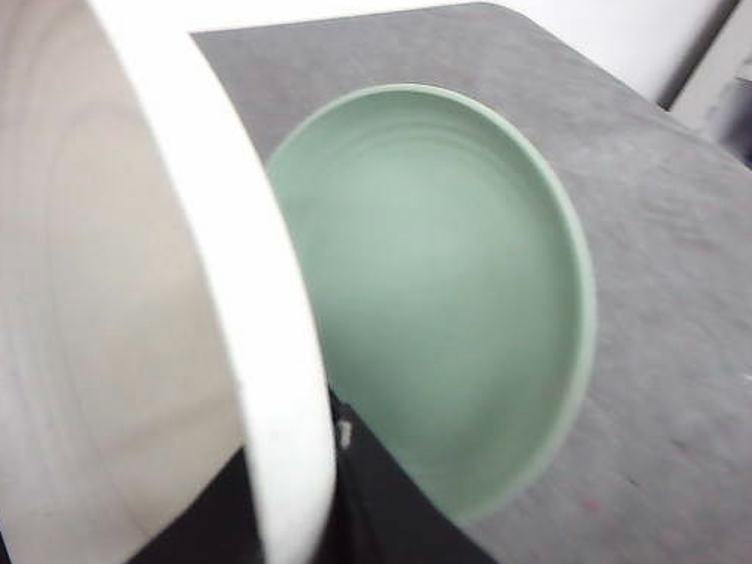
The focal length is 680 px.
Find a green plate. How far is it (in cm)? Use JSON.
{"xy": [437, 239], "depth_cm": 31.6}
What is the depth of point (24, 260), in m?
0.216
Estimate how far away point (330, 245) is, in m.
0.357
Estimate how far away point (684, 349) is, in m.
0.499
